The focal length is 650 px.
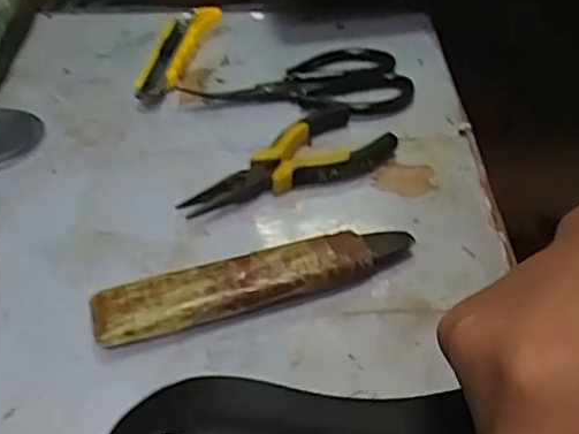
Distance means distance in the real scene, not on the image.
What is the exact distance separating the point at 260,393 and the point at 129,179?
0.250m

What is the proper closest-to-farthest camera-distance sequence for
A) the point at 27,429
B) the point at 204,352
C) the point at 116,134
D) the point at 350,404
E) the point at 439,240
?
the point at 350,404 → the point at 27,429 → the point at 204,352 → the point at 439,240 → the point at 116,134

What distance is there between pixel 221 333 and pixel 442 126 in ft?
0.842

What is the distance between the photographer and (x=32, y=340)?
1.180 feet

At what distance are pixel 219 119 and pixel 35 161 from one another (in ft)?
0.475

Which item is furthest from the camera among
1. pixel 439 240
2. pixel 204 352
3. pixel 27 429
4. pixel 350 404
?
pixel 439 240

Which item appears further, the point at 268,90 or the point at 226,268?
the point at 268,90

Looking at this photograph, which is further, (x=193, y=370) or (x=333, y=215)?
(x=333, y=215)

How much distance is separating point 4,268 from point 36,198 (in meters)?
0.075

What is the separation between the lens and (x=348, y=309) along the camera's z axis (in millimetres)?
364

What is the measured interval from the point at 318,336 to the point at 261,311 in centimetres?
3.5

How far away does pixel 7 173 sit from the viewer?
1.588ft

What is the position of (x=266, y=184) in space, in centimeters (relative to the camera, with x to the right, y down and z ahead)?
(-1.6, -2.2, 44.3)

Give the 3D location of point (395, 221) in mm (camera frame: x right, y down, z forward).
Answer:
(68, 3, 418)

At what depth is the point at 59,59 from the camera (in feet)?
2.018

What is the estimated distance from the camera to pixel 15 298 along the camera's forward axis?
38.2 cm

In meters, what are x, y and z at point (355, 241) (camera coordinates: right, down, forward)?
(0.039, 0.015, 0.389)

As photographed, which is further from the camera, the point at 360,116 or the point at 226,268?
the point at 360,116

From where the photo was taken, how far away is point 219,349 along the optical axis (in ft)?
1.133

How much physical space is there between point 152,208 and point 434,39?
330 millimetres

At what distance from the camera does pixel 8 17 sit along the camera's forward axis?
63.3 centimetres

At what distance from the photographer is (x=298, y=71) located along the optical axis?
56.2 cm

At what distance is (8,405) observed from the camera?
32.0cm
